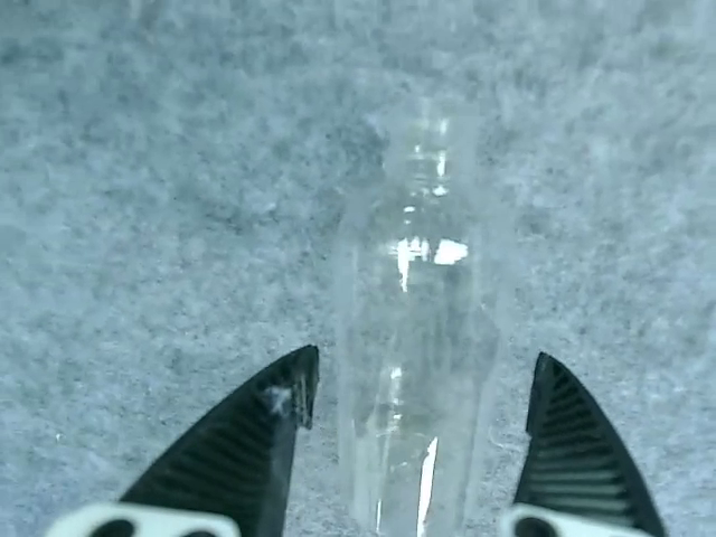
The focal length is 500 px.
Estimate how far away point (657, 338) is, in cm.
14.5
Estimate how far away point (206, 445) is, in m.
0.090
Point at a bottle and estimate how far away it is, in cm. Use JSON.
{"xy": [423, 282], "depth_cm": 14.2}
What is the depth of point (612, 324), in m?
0.144
